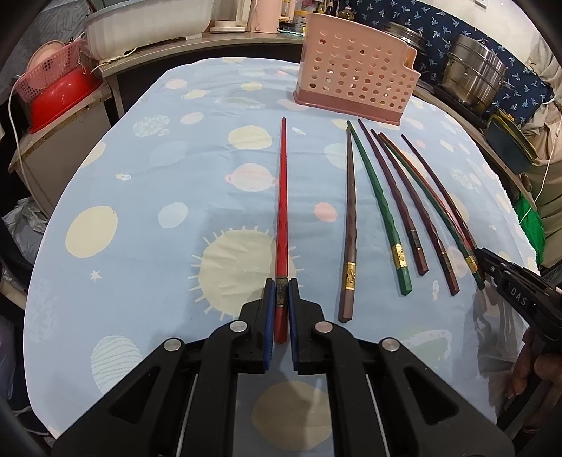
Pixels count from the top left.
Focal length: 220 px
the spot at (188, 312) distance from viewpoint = 11.1 cm
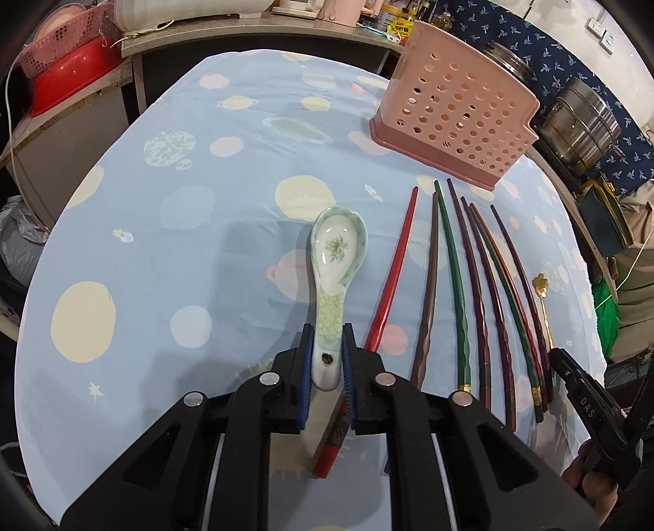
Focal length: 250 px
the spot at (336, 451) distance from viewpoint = 10.5 cm
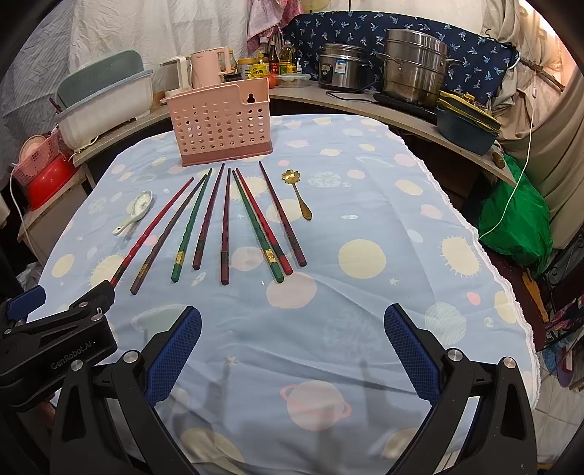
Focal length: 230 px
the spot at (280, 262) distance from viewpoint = 23.5 cm
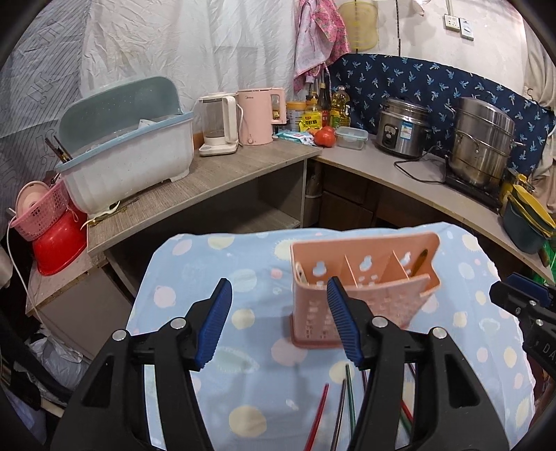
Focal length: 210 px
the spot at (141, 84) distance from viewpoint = 43.1 cm
